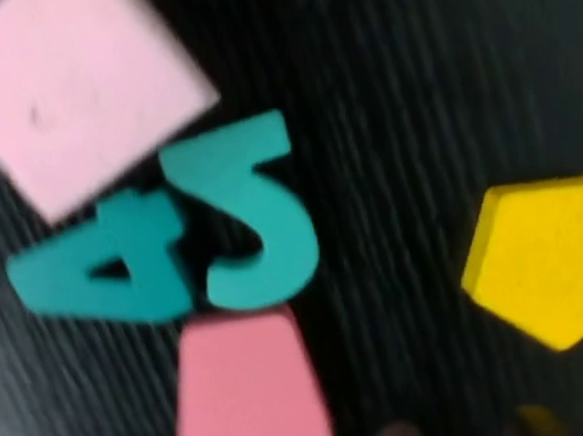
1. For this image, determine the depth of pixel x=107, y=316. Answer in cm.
Depth: 16.3 centimeters.
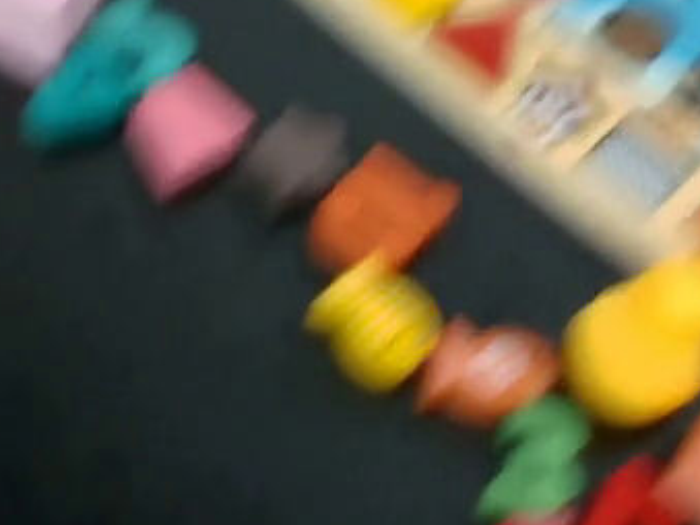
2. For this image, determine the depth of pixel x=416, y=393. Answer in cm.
Depth: 41.3 centimeters.
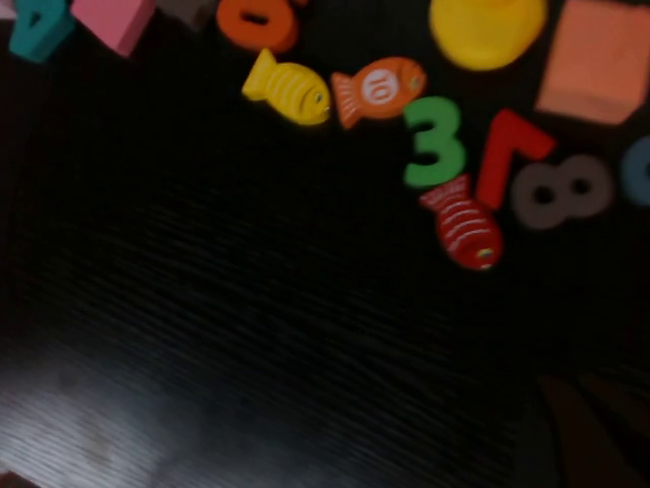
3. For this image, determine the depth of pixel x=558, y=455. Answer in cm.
Depth: 8.7 centimeters.
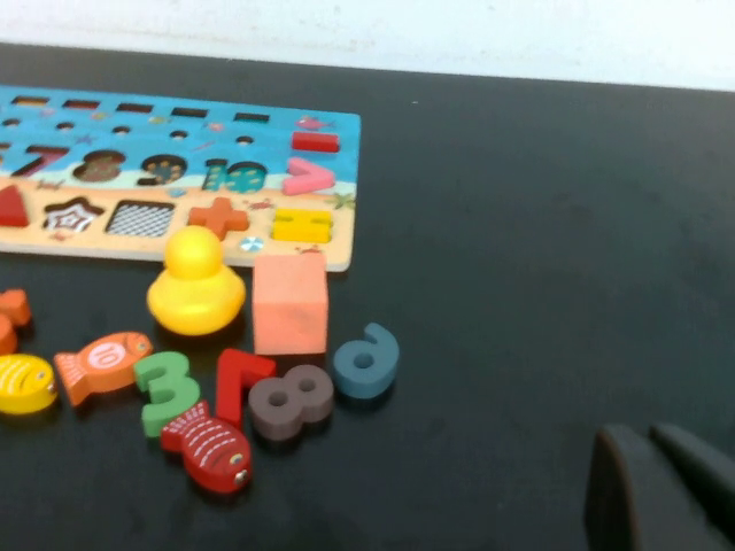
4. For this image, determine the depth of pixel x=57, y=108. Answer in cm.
Depth: 49.3 centimeters.
